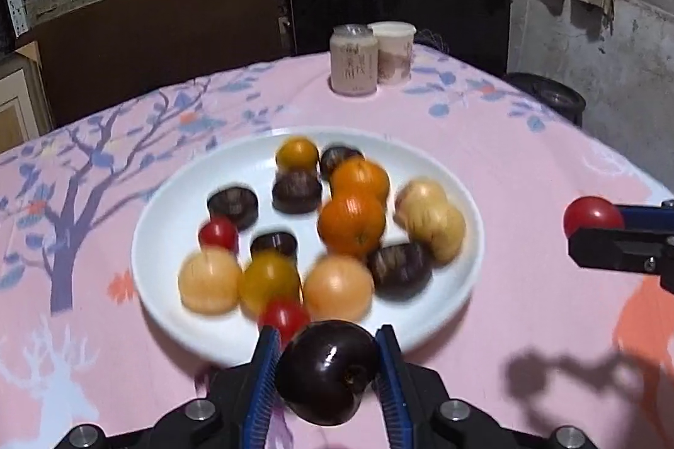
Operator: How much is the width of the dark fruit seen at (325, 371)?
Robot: 26mm
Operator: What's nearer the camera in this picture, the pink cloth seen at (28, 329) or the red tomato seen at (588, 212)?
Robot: the red tomato
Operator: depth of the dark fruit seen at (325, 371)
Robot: 101mm
